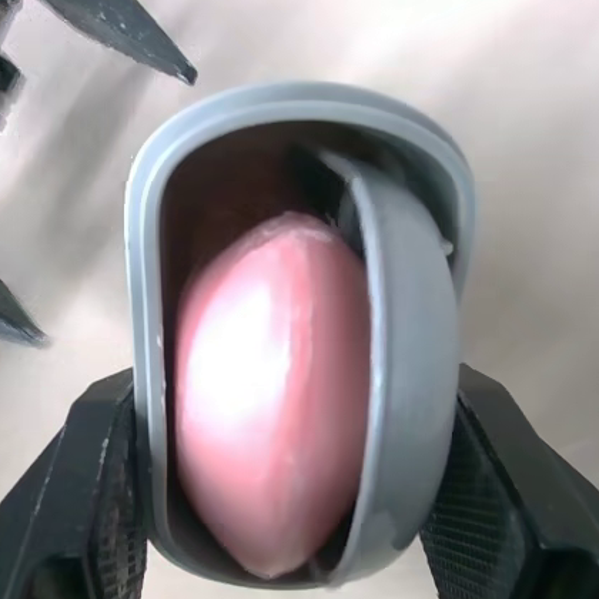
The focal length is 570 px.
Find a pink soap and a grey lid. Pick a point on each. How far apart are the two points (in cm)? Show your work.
Pink soap: at (268, 391), depth ≈ 5.6 cm
Grey lid: at (402, 334), depth ≈ 5.5 cm
Gap across the image ≈ 1.4 cm
Depth gap = 5.6 − 5.5 = 0.1 cm
Straight-line distance = √(gap across the image² + depth gap²) = √(1.4² + 0.1²) = 1.4 cm
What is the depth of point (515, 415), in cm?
6.6
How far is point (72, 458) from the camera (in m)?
0.061
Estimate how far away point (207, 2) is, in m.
0.215
